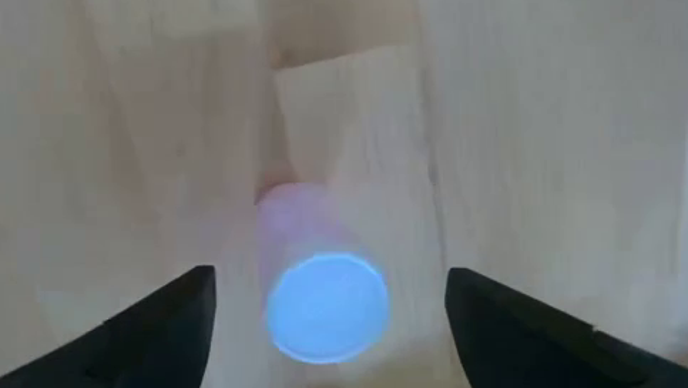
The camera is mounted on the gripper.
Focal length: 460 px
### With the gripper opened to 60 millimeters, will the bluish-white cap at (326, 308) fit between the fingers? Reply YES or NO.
YES

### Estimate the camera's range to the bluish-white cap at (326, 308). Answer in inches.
Its depth is about 3.7 inches.

